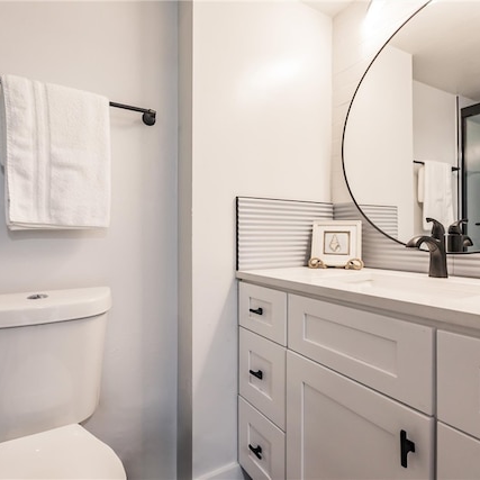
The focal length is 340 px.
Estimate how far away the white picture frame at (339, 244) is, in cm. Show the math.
Edge pixels: (310, 244), (361, 244)
Real size ≈ 22.1 cm
Size in the image = 361 - 310 = 51 px
Depth = focal length · real size / size in the image = 340 · 22.1 / 51 = 147.3 cm
